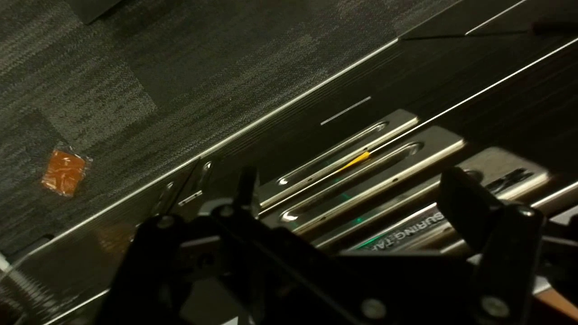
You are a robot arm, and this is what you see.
> Estimate depth: point (110, 145). Give it in centimeters. Leave out the unit.
101.9
> What is the distance between the camera and point (203, 46), in centimeters? Leave out the unit.
94.5
> Say how far point (26, 200) is from point (482, 193). Give it in centimeters. Leave out the unit.
131.1
> Compute the depth of point (89, 92) in camera coordinates. Give it in centimeters. Leave out the unit.
96.3
> Tell which is farther away: point (26, 200) or point (482, 193).
point (26, 200)
